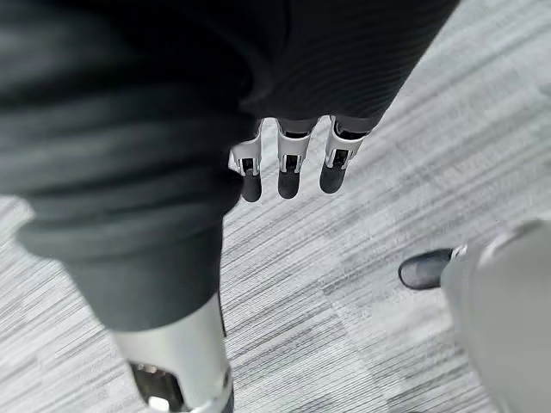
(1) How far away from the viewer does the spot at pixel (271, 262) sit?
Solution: 59.1 centimeters
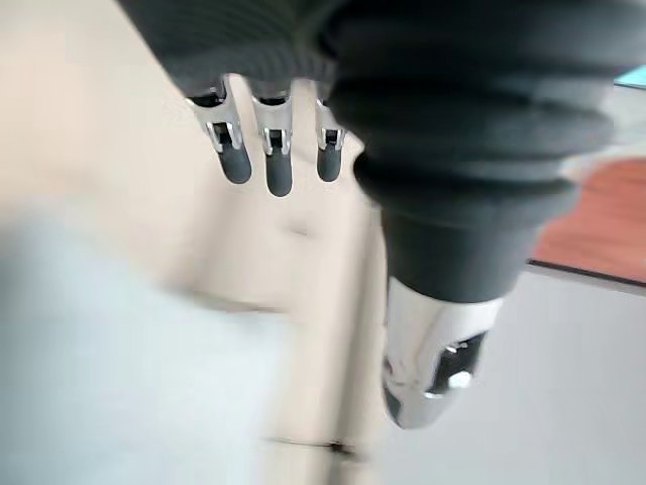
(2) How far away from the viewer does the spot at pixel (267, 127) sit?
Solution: 18.3 centimeters
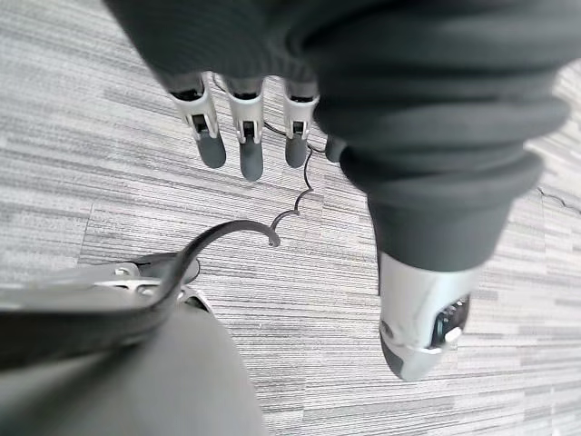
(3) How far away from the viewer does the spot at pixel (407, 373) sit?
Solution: 10.6 centimeters
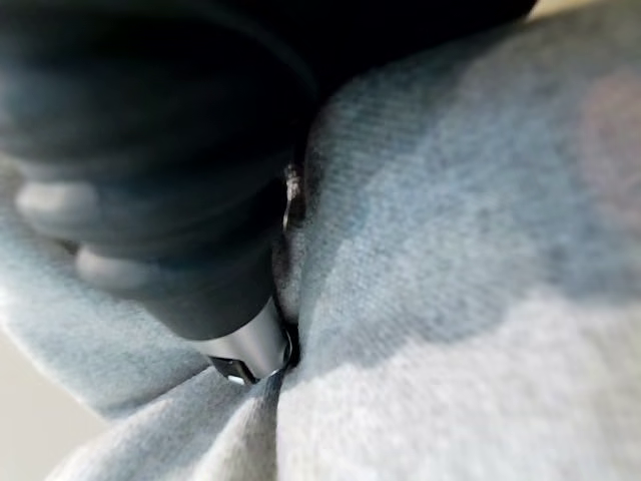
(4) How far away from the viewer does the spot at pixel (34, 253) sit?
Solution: 7.5 centimeters
